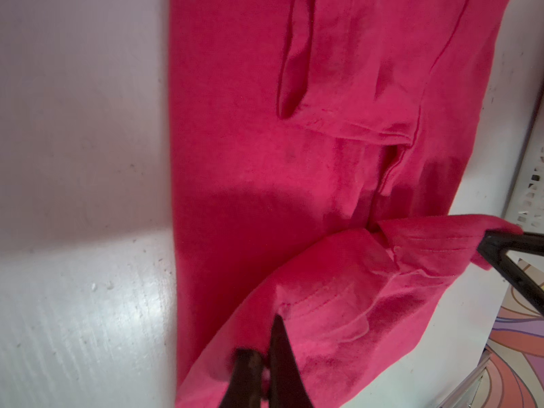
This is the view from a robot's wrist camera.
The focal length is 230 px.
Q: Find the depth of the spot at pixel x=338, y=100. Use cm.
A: 11.0 centimeters.
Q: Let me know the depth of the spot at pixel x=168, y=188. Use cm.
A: 10.0 centimeters.
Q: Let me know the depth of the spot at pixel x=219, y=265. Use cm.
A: 12.0 centimeters.
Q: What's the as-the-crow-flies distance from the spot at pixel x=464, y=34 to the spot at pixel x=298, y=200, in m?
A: 0.155 meters.
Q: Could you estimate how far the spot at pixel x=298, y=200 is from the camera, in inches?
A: 5.0 inches.
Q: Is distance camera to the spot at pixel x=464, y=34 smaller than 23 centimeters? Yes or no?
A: Yes.
